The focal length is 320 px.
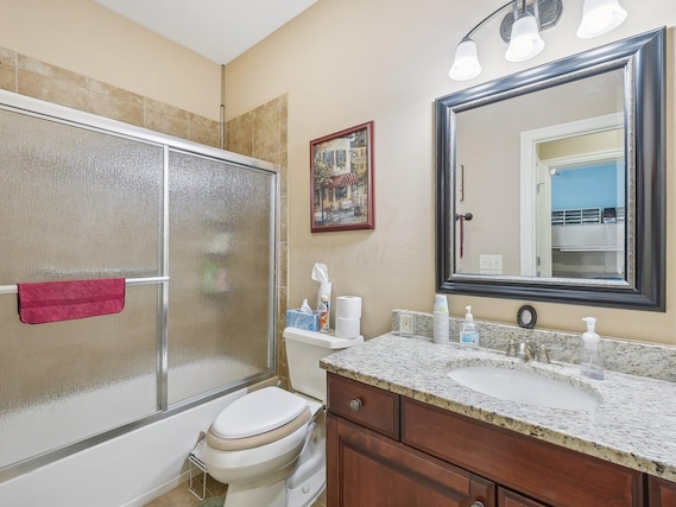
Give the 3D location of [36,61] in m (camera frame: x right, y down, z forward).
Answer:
(-1.50, -0.96, 1.60)

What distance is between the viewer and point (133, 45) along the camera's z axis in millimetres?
1943

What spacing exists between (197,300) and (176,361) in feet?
1.02

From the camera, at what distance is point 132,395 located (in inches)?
57.7

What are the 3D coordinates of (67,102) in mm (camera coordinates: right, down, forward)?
(-1426, -794, 1687)

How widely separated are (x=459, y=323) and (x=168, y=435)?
4.81ft

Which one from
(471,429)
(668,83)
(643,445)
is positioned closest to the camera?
(643,445)

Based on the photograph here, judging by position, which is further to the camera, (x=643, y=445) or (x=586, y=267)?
(x=586, y=267)

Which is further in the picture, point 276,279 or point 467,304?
point 276,279

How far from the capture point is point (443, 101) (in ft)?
4.29

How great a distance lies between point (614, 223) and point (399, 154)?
0.81 metres

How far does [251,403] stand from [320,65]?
177cm

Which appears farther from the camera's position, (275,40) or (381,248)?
(275,40)

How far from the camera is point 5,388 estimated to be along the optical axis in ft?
3.82

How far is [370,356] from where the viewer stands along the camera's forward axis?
1096mm

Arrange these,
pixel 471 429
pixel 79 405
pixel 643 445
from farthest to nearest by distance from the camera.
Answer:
pixel 79 405, pixel 471 429, pixel 643 445

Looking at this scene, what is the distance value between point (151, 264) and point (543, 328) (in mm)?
1644

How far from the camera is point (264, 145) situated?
2100 millimetres

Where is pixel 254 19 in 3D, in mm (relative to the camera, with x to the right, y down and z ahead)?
(-499, -1401, 1922)

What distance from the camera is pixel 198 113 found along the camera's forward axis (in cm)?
229

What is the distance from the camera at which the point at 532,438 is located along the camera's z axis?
0.68m

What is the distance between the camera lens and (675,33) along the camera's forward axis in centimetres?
91

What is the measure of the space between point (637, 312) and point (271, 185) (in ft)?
5.86
